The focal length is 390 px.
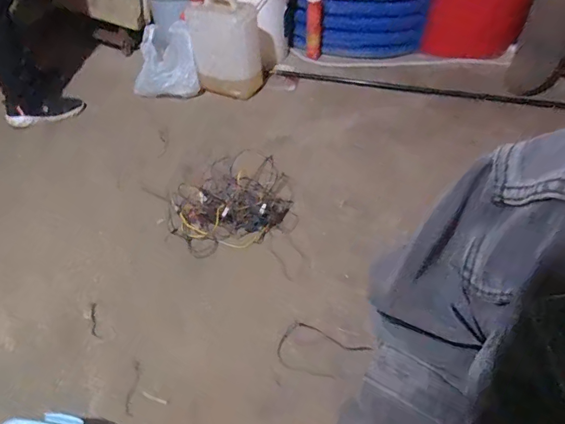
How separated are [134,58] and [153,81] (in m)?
0.250

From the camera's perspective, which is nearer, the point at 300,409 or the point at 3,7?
the point at 300,409

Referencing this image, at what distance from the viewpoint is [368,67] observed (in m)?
1.904

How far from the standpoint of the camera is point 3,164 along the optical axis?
1454 mm

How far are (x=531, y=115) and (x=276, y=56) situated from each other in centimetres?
100.1

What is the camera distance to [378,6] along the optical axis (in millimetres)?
1781

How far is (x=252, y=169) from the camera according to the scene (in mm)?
1239

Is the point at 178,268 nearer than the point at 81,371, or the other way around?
the point at 81,371

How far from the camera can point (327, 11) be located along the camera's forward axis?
1772 mm

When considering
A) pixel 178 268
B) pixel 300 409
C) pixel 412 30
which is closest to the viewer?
pixel 300 409

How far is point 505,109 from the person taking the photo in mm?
1519

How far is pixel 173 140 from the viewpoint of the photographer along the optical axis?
1613mm

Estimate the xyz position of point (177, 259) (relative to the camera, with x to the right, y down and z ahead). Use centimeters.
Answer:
(-29.8, 13.5, 107.3)

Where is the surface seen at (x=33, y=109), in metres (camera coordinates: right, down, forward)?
(-0.975, -0.393, 1.513)

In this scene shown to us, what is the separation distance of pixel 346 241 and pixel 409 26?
3.684 feet

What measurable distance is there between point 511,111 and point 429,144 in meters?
0.306

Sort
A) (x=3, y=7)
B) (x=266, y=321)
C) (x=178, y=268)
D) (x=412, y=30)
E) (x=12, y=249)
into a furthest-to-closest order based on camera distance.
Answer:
(x=412, y=30), (x=3, y=7), (x=12, y=249), (x=178, y=268), (x=266, y=321)

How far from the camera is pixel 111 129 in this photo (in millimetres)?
1599

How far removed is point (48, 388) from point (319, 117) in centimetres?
126.4

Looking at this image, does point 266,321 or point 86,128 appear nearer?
point 266,321

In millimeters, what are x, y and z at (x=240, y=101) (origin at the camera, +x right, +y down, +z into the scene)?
(-182, -448, 1661)

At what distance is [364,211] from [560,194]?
102.0 centimetres

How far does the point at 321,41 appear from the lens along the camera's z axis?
182.1 centimetres
